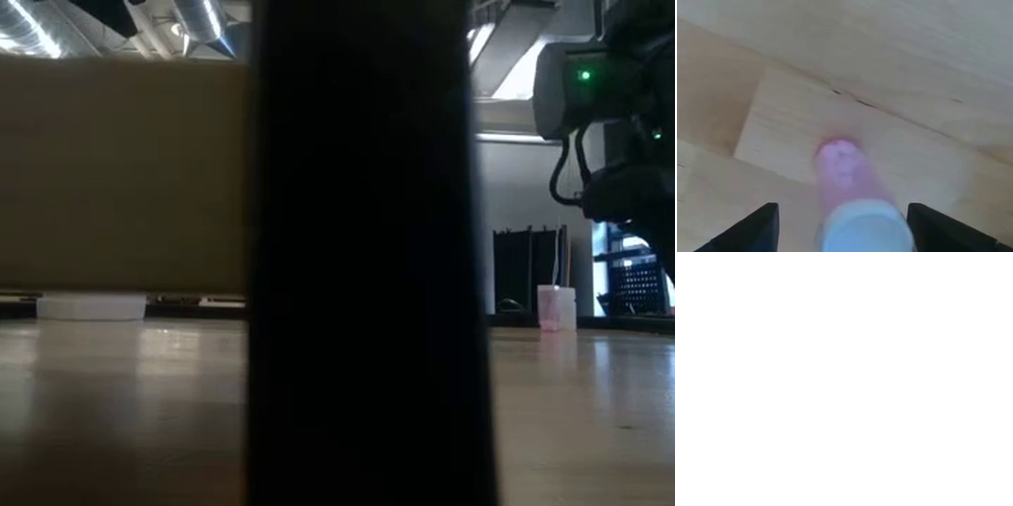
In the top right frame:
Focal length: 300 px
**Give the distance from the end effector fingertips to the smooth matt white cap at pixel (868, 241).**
26 mm.

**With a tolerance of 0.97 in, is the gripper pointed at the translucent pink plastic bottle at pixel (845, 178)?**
Yes.

